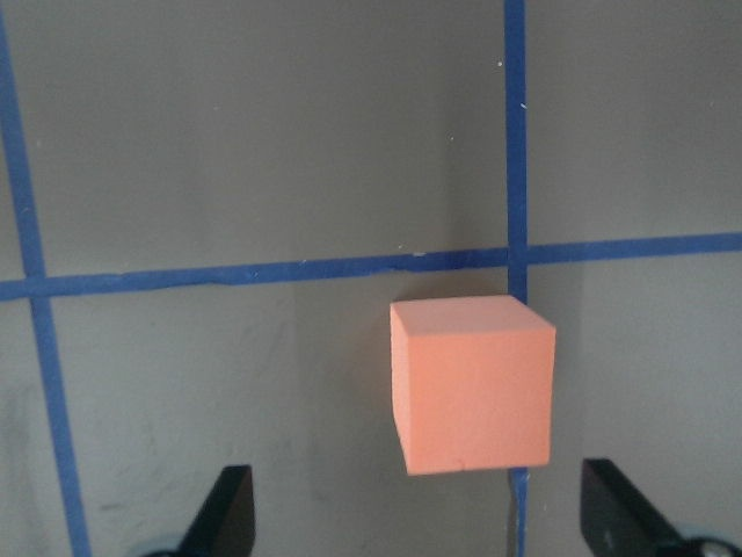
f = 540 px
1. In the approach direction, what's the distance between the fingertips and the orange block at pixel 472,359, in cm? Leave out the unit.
6.0
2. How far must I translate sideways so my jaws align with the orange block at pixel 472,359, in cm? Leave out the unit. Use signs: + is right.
+2.8
